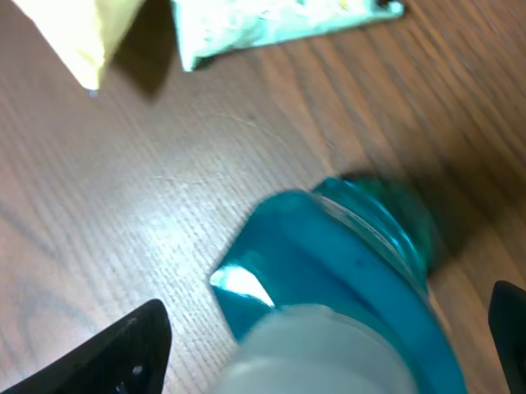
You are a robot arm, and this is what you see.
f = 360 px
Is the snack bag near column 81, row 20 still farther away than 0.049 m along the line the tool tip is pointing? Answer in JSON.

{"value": true}

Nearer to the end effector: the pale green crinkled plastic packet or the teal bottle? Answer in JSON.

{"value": "teal bottle"}

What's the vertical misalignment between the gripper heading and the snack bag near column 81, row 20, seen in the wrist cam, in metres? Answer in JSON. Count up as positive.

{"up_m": 0.075}

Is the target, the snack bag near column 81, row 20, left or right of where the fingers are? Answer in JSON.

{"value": "left"}

